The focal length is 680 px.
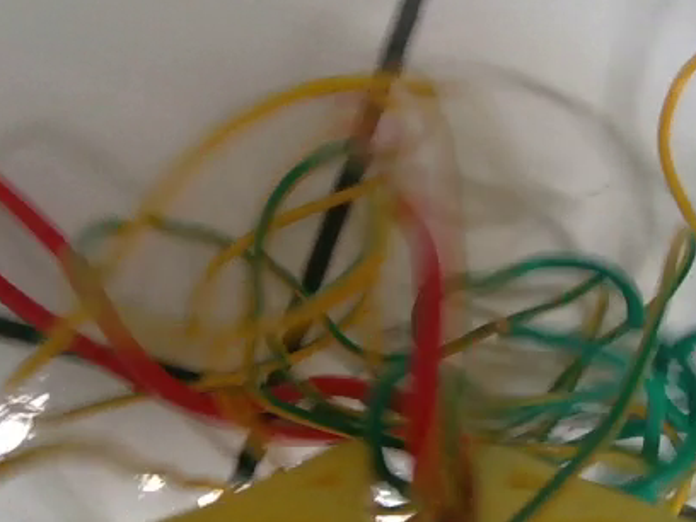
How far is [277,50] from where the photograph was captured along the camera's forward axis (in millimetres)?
108

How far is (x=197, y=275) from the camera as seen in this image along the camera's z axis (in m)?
0.112

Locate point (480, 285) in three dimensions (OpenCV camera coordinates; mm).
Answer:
(23, 4, 117)

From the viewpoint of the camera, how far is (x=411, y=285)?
11.6 cm

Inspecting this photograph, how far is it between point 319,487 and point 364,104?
60mm

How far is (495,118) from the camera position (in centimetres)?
11.3

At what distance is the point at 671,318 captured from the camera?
122 mm

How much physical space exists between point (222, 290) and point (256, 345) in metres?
0.011

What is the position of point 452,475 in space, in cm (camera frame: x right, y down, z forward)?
(1.4, 2.9, 9.2)

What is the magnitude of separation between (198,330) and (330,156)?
1.40 inches

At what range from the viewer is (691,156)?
0.117 m

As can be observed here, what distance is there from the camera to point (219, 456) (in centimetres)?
11.8

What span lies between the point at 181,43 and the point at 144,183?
23mm

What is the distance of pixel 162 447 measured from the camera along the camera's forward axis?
4.61 inches

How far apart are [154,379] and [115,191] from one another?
1.22 inches

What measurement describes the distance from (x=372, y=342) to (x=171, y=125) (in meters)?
0.048

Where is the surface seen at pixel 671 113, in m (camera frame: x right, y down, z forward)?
(0.058, -0.027, 0.116)

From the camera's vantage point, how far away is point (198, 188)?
110 millimetres
